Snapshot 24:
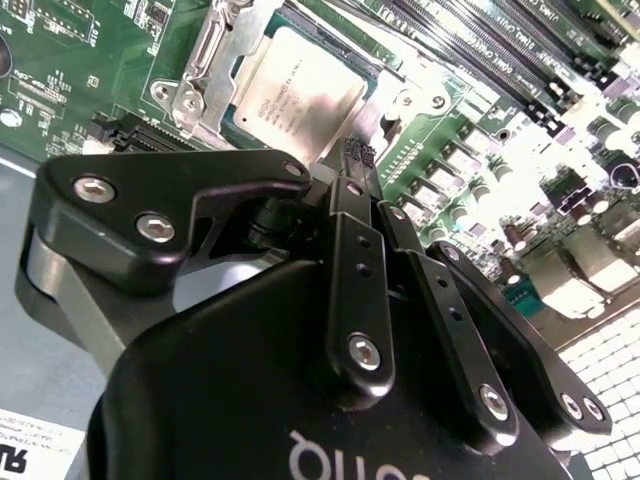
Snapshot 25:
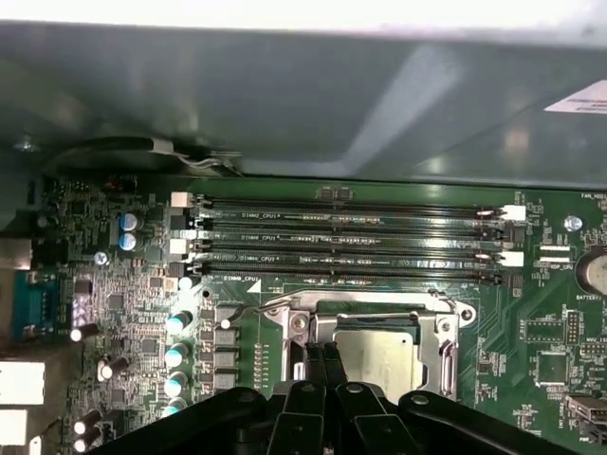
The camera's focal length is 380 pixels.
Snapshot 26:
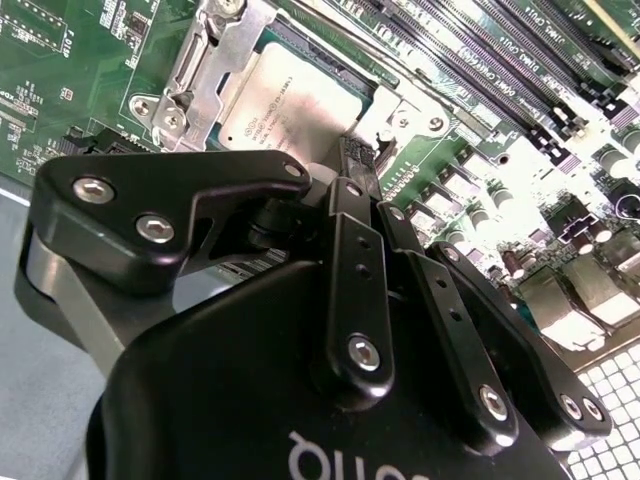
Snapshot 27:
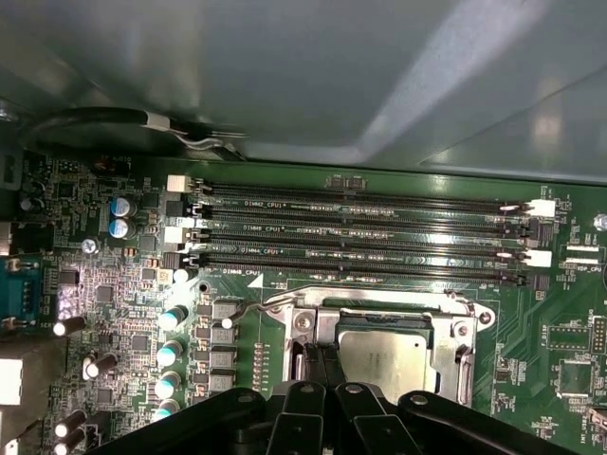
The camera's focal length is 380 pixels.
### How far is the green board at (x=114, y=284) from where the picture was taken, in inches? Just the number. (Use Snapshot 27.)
6.5

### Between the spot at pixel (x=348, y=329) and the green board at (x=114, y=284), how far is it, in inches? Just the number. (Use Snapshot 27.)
4.2

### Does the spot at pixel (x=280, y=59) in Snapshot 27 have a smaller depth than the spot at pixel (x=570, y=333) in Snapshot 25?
yes

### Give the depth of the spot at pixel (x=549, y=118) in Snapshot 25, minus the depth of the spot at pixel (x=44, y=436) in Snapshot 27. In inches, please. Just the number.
-3.1

